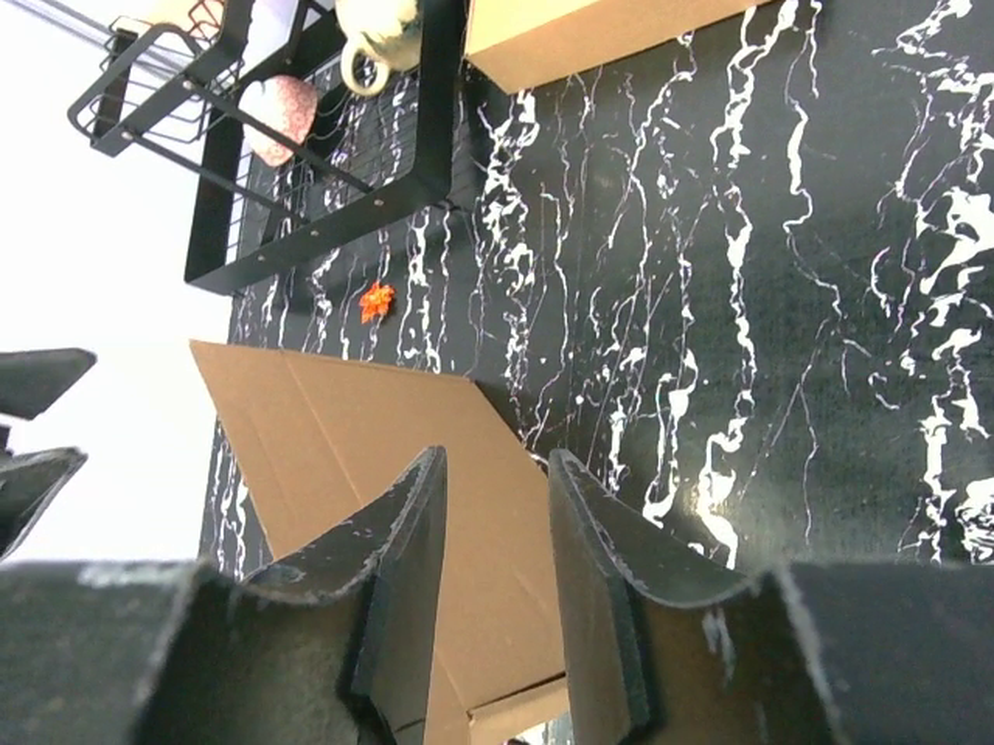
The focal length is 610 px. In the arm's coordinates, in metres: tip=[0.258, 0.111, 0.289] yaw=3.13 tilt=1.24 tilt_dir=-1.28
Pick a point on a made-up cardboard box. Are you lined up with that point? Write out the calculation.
Made-up cardboard box: at (322, 430)
Where the gripper would land, going straight down: (807, 502)
Gap right in the image: about -0.220 m
Gap up in the image: about 0.044 m
Image right, in the arm's axes = (cos(yaw), sin(yaw)) = (cos(3.13), sin(3.13)) = (-1.000, 0.012)
Image up, in the arm's axes = (-sin(yaw), cos(yaw)) = (-0.012, -1.000)
Move = gap right * image right + gap up * image up = -0.220 * (-1.000, 0.012) + 0.044 * (-0.012, -1.000) = (0.219, -0.047) m
Target = tip + move = (0.258, 0.111) + (0.219, -0.047) = (0.477, 0.064) m
Distance to move = sqrt(0.219^2 + (-0.047)^2) = 0.224 m
Lined up (within 0.02 m)? 0.224 >= 0.02, so no
